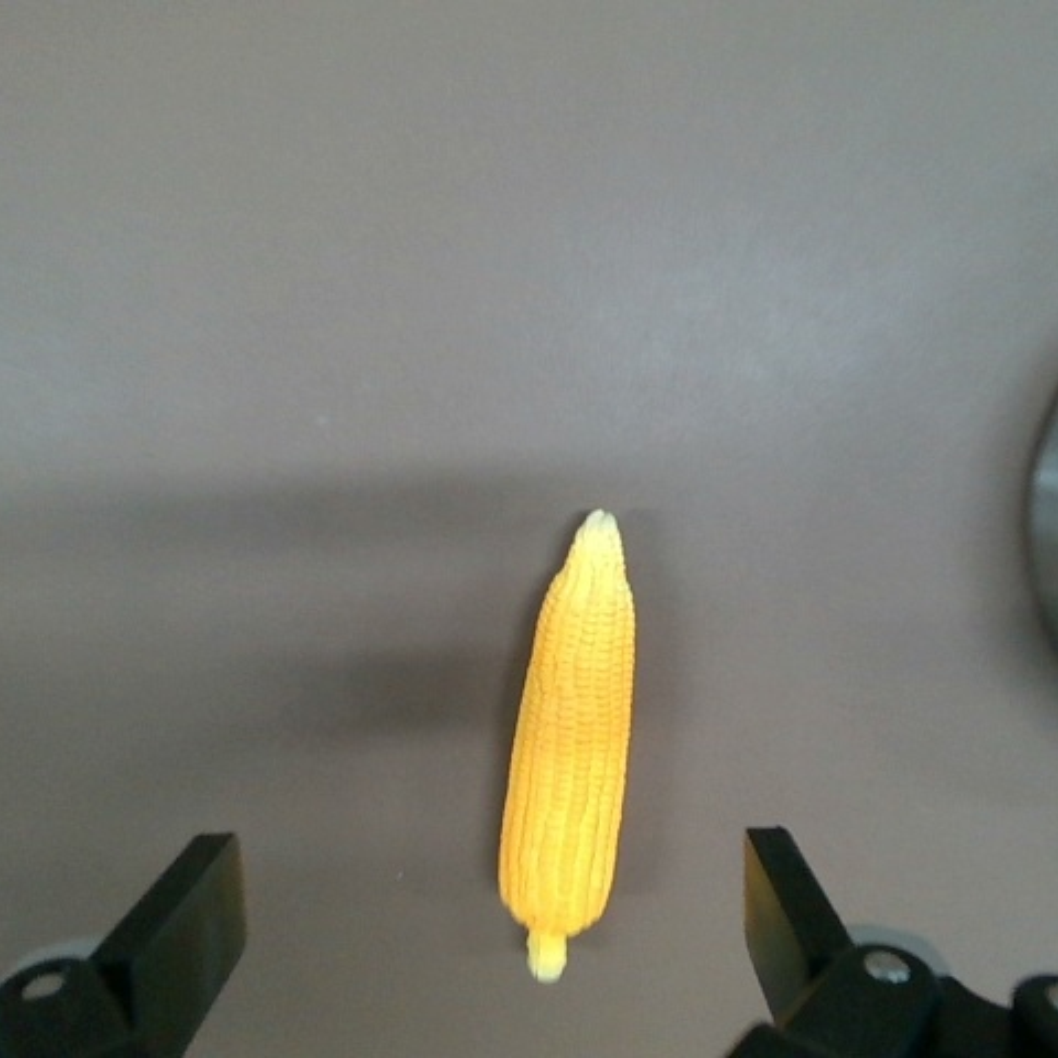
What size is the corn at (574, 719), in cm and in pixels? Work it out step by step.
True span: about 20.9 cm
Opposite edges: (541, 979), (602, 511)
Span in the image = sqrt((602 - 541)^2 + (979 - 511)^2) = 472 px
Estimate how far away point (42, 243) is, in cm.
35.5
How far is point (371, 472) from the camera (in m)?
0.365
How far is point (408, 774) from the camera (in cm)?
38.6
